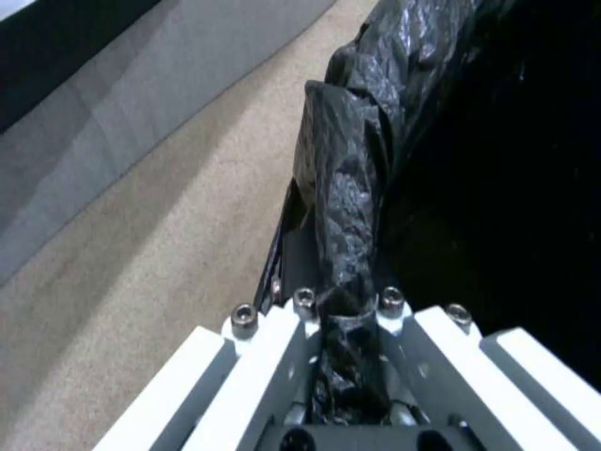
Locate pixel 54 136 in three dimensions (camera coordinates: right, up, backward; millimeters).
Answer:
(-316, 85, -387)

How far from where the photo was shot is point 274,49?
0.650m

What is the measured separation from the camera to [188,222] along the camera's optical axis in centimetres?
47.5

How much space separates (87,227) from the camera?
18.14 inches

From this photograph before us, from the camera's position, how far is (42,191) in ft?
1.326

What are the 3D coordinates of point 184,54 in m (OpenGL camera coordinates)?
(-0.188, 0.205, -0.489)

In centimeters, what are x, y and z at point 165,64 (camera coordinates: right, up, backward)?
(-21.0, 18.6, -47.0)

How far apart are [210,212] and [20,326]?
10.59 inches

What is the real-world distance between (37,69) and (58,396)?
28.2 cm

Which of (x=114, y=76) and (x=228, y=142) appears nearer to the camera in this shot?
(x=114, y=76)

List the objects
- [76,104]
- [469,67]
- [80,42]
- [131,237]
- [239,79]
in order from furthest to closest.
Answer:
1. [239,79]
2. [131,237]
3. [76,104]
4. [80,42]
5. [469,67]

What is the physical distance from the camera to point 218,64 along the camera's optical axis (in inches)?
21.80

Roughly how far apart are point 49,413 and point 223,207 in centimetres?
28.9

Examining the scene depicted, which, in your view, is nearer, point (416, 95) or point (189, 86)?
point (416, 95)

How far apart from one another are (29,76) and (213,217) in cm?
25.0

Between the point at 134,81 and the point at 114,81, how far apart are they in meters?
0.030

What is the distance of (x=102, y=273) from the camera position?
433 mm

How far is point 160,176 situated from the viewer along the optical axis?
1.667 ft

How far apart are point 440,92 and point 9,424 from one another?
50.6 cm

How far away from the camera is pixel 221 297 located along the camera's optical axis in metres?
0.429

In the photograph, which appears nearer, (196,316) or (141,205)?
(196,316)

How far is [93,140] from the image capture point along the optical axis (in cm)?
43.3

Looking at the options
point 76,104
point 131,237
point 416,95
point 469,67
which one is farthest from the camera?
point 131,237
